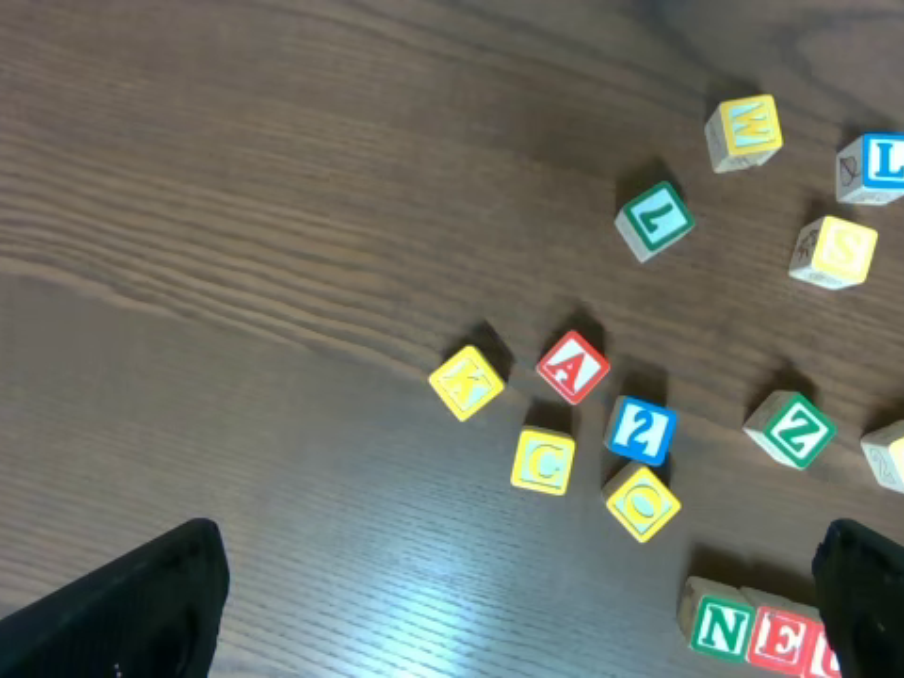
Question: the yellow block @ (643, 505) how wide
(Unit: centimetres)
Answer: 3.5 cm

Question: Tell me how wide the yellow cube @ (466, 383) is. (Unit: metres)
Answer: 0.031 m

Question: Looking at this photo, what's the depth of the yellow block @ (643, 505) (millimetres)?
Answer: 322 mm

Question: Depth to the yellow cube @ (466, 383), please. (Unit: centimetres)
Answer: 32.7 cm

